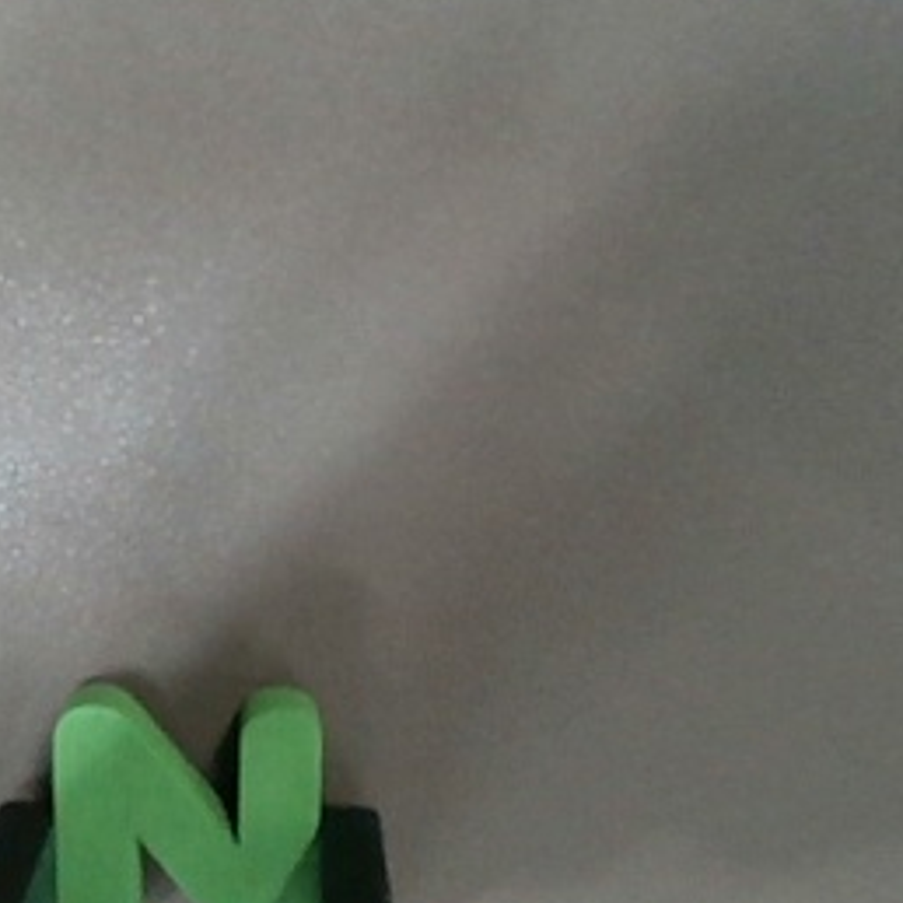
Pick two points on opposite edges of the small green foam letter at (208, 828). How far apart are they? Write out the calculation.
Physical span ≈ 2.9 cm
Edge pixels: (59, 826), (318, 831)
Apparent span = √((318 - 59)² + (831 - 826)²) = 259 px
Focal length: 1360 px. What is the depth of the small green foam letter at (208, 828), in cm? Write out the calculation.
Depth = focal length × physical span / apparent span = 1360 × 2.9 / 259 = 15.2 cm
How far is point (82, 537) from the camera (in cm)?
15.5
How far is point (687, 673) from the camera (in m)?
0.154
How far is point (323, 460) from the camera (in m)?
0.153
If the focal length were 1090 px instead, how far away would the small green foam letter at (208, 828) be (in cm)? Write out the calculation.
Depth = focal length × physical span / apparent span = 1090 × 2.9 / 259 = 12.2 cm
